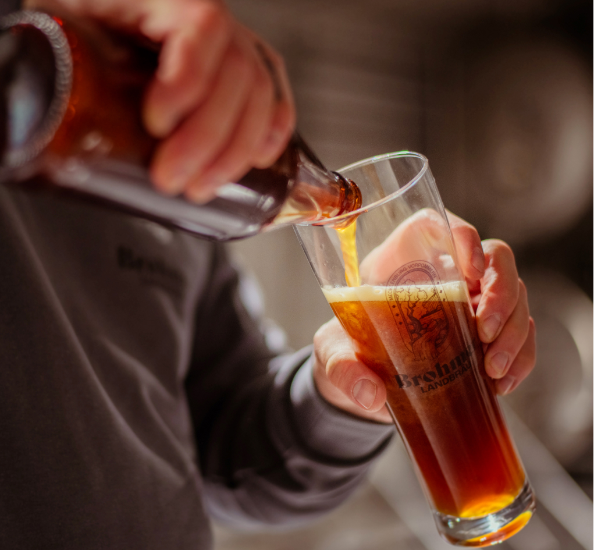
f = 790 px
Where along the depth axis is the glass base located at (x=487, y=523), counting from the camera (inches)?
14.6
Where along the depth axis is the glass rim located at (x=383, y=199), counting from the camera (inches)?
13.8
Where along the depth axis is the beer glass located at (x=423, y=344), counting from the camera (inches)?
13.9
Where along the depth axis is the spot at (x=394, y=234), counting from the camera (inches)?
14.3
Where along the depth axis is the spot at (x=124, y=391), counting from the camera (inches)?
17.3
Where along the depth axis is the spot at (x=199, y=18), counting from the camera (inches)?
10.0
